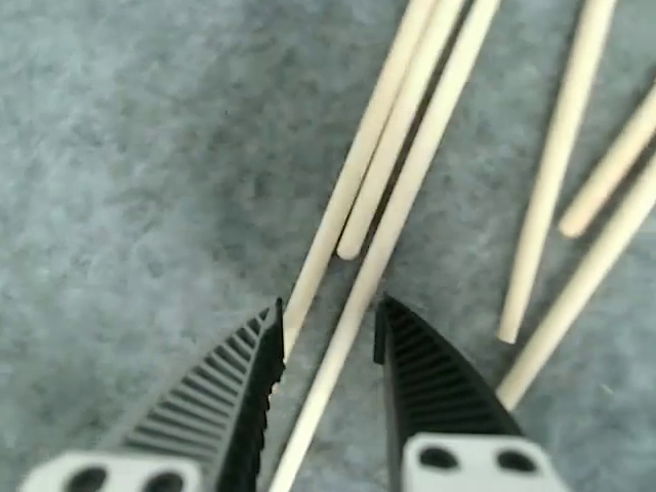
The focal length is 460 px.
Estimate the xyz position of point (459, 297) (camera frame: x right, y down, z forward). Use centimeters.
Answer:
(3.6, 1.4, 12.3)

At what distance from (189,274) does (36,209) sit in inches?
1.97

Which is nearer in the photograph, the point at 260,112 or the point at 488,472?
the point at 488,472

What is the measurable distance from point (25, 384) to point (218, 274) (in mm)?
77

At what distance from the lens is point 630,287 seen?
0.117 metres

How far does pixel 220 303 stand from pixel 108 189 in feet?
0.151

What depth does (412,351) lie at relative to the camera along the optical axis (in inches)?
4.10

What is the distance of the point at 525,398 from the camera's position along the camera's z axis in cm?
12.6

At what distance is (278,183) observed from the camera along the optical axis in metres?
0.125

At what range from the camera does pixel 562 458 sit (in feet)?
0.417

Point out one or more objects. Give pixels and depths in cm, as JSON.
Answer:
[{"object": "single chopstick", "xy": [395, 231], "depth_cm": 12.2}]

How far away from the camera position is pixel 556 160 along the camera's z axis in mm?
112

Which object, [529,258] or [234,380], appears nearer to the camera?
[234,380]

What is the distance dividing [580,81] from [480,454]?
87 millimetres

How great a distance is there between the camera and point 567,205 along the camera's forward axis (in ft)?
0.380

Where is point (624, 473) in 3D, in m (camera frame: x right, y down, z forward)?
(0.081, 0.062, 0.125)

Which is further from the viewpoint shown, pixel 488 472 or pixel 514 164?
pixel 514 164

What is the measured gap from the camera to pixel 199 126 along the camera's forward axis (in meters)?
0.126
